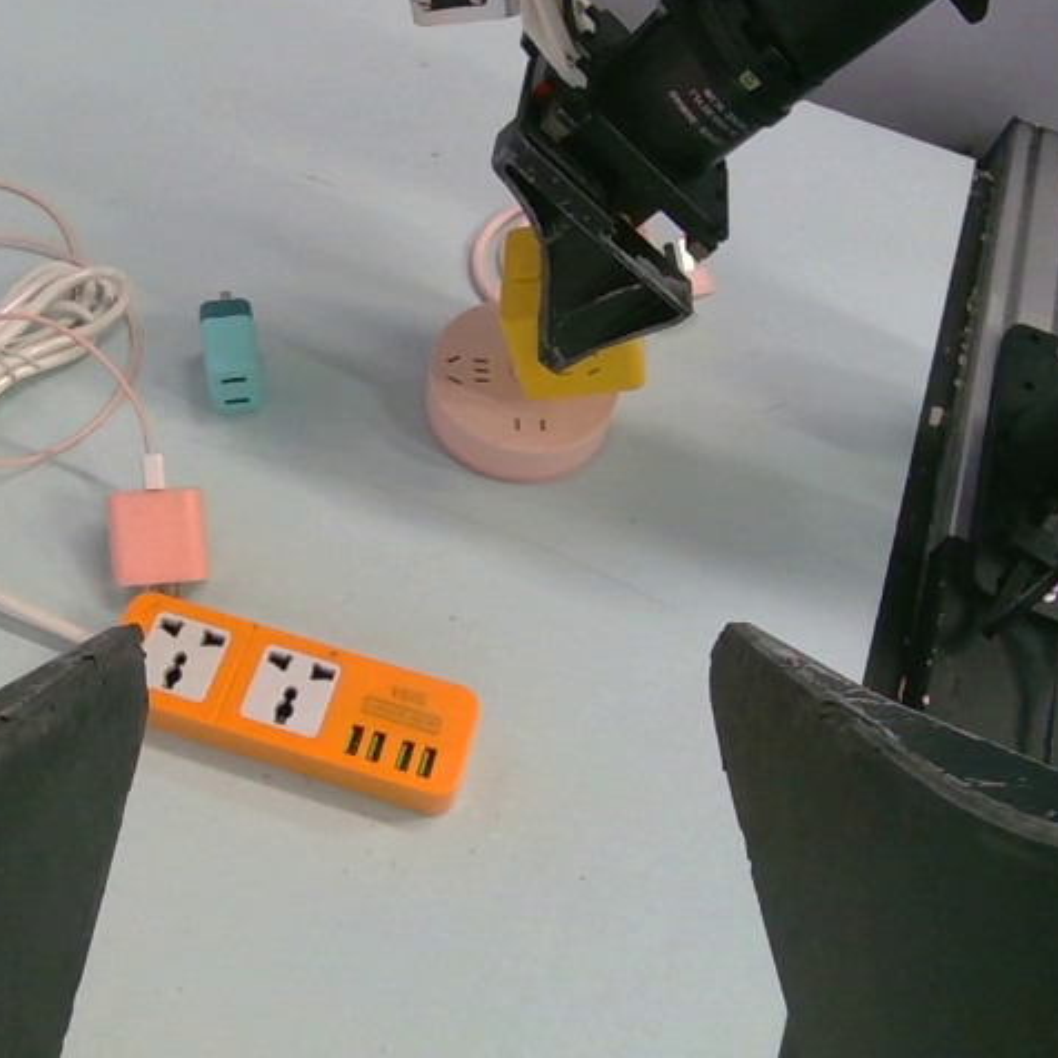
1. Suppose the image is cut in two down the middle and only the left piece is saved. Is the orange power strip in the saved piece?
yes
2. If the image were displayed upside down on a monitor, which of the orange power strip or the teal charger would a viewer see further down the screen?
the teal charger
